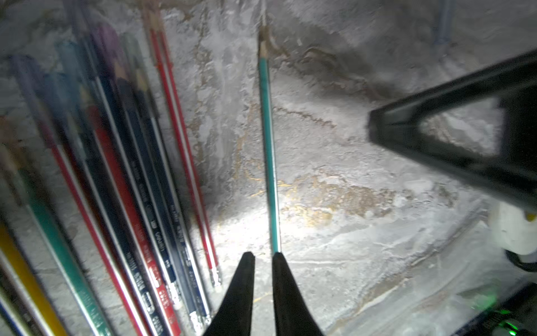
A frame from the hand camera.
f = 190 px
(1) Give the fingertip-relative position of the teal pencil seen at [263, 55], gripper frame. No need to be exact.
Solution: Left by 0 mm, up by 90 mm, forward by 97 mm
